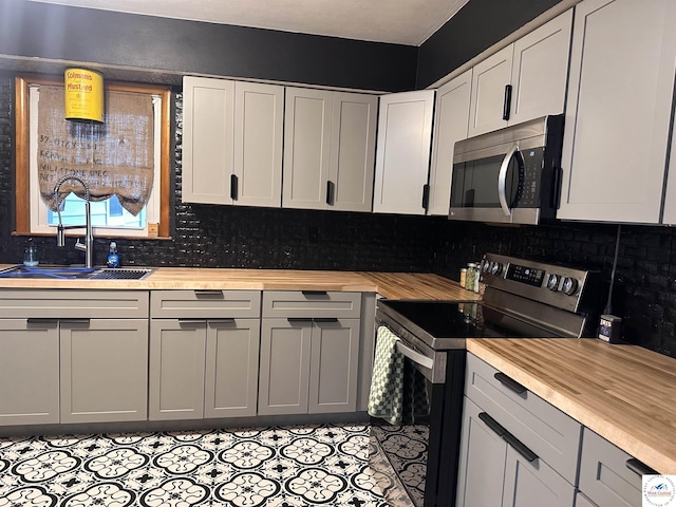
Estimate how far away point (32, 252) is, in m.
2.787
